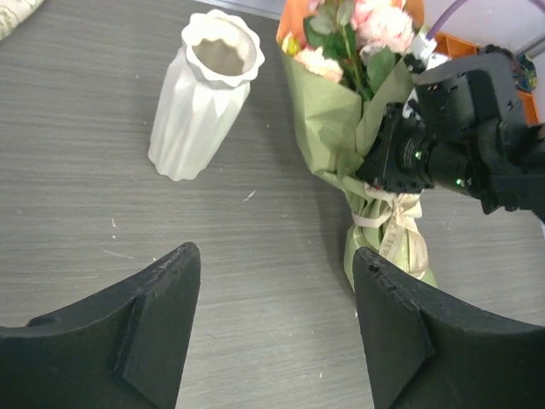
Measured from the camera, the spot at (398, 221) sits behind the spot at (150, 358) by 16.7 inches.
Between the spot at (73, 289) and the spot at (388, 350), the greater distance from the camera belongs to the spot at (73, 289).
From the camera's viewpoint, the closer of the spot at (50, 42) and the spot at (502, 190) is the spot at (502, 190).
